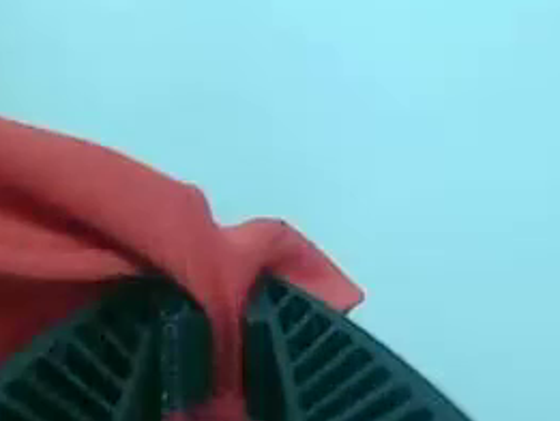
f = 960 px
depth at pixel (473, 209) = 52.7 cm
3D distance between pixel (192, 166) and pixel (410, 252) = 13.0 cm
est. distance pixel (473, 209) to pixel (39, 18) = 25.3 cm
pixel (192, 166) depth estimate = 52.8 cm
